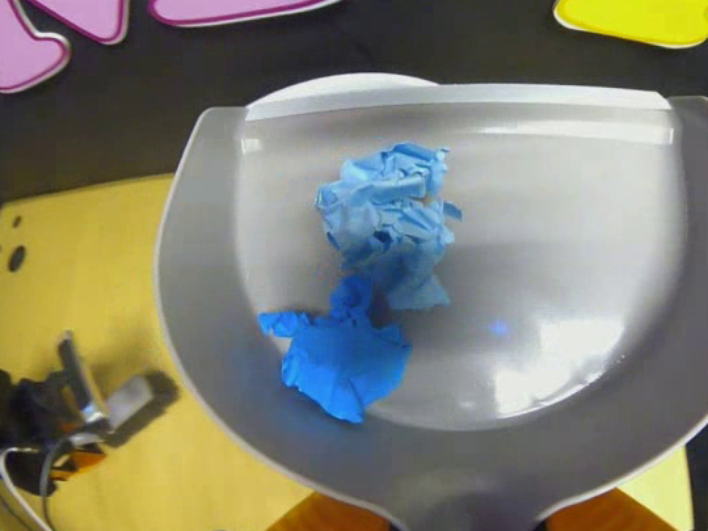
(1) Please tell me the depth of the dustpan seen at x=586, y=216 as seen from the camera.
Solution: about 0.131 metres
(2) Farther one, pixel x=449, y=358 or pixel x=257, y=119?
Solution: pixel x=257, y=119
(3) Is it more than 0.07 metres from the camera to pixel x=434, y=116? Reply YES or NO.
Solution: YES
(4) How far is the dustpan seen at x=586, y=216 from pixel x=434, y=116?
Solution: about 0.071 metres
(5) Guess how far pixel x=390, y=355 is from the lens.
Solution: about 0.140 metres
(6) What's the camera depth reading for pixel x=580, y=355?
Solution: about 0.125 metres
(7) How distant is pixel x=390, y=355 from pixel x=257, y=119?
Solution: about 0.121 metres
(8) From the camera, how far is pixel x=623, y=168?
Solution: about 0.129 metres
